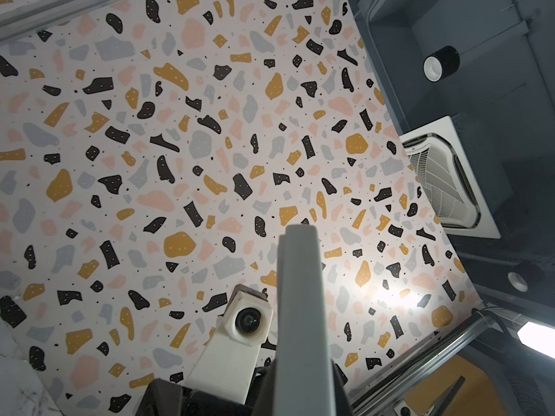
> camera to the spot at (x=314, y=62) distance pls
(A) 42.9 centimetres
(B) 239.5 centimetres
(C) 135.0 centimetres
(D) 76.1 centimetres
D
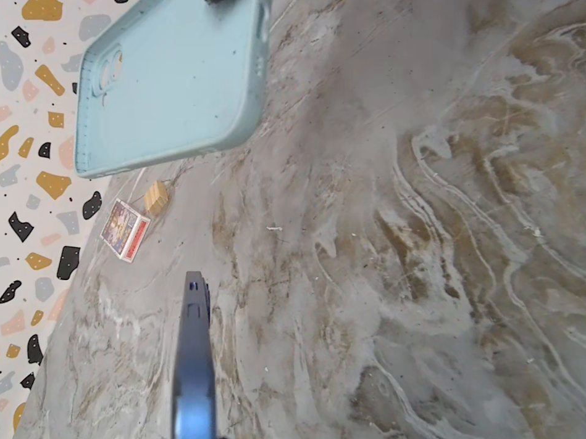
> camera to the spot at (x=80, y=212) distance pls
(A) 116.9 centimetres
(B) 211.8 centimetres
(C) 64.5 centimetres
C
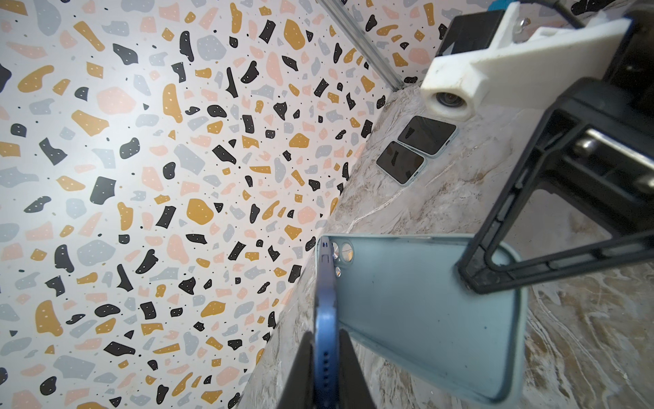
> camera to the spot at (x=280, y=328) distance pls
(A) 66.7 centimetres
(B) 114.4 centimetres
A
